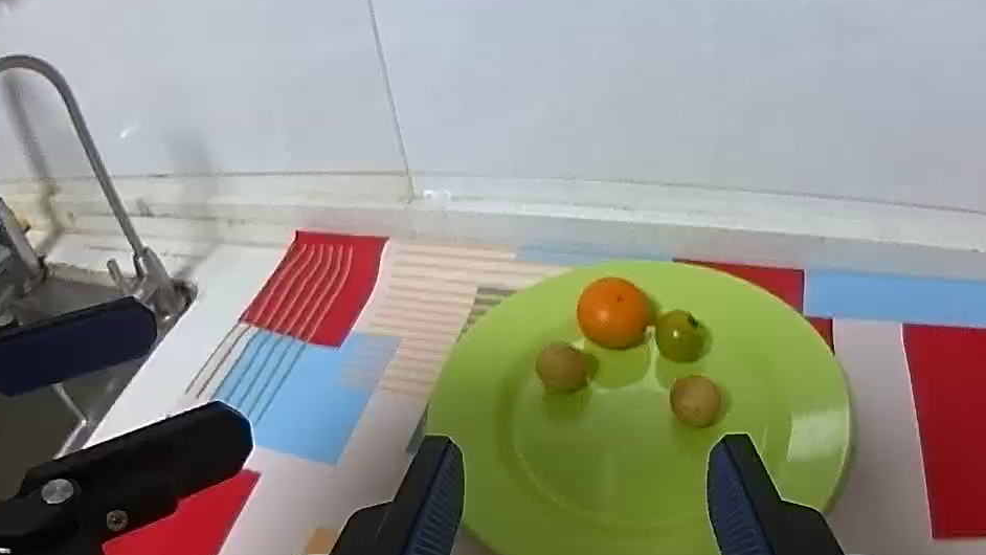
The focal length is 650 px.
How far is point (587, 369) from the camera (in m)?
0.347
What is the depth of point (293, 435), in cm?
33.9
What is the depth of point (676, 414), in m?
0.327
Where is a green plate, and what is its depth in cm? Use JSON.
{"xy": [584, 490], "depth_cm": 30.1}
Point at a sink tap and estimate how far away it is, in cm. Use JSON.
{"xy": [154, 287], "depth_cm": 43.6}
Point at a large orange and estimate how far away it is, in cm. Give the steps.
Location: (613, 310)
Endpoints: (577, 313), (650, 313)
Size in pixels = 650 - 577 = 73 px
True size: about 4.1 cm
Depth = focal length * true size / size in pixels = 650 * 4.1 / 73 = 36.5 cm
